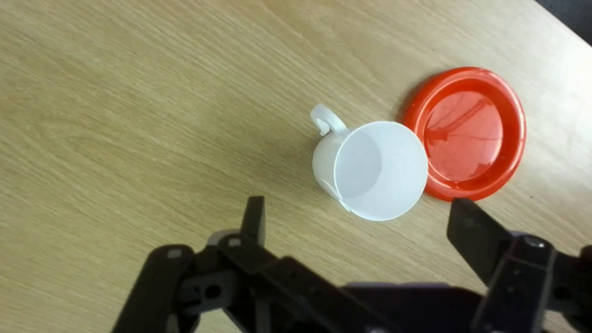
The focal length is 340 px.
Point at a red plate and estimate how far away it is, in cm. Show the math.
Position in the image: (465, 119)
Edge pixels: (448, 70), (488, 195)
Apparent size = √((488 - 448)² + (195 - 70)²) = 131 px
Real size ≈ 13.0 cm
Distance from the camera = focal length · real size / apparent size = 340 · 13.0 / 131 = 33.7 cm
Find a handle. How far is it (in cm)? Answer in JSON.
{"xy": [327, 121], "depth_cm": 24.2}
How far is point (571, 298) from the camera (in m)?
0.114
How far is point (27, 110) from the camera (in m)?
0.272
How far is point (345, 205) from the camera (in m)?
0.238
